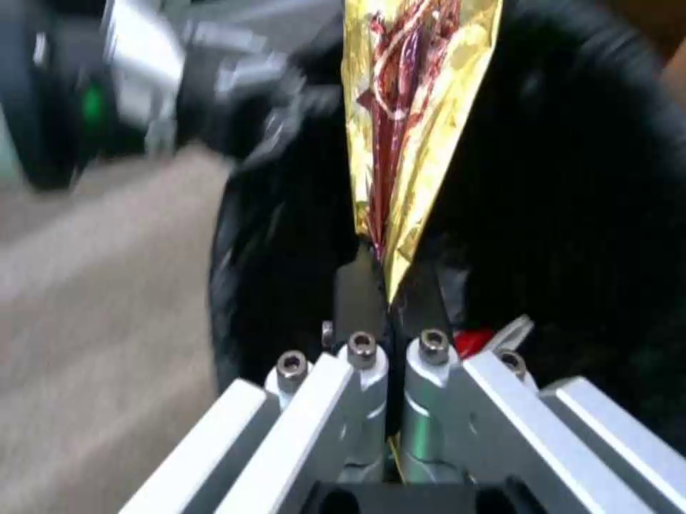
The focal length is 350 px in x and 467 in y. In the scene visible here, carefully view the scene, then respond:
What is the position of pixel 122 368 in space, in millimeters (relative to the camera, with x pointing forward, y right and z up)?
(607, -389, -145)

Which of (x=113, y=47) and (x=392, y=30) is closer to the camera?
(x=392, y=30)

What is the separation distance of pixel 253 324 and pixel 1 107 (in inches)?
5.91

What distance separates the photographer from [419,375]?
0.094 metres

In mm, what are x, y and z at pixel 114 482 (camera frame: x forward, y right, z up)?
(529, -351, -257)

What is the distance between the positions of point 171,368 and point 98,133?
0.502m

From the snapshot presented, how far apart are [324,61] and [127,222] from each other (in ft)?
2.266

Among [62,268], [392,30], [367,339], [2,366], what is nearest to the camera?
[367,339]

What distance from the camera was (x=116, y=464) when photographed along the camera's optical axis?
0.539 meters

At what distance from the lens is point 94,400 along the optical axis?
1.892ft

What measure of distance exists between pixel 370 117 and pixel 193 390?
57.8 centimetres

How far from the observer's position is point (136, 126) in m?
0.192

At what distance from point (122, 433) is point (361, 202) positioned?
608 mm

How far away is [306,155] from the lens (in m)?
0.241

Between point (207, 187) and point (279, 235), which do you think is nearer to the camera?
point (279, 235)

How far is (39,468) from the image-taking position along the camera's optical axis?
51.6 centimetres

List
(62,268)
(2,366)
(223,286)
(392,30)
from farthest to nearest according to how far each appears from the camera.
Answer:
(62,268)
(2,366)
(223,286)
(392,30)

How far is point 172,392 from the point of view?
23.41 inches

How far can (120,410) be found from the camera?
22.55 inches

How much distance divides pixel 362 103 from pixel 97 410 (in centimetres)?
64.7

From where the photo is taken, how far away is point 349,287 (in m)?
0.119

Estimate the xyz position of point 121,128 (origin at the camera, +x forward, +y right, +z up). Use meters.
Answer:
(0.188, -0.121, 0.053)

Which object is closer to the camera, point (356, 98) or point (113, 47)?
point (356, 98)
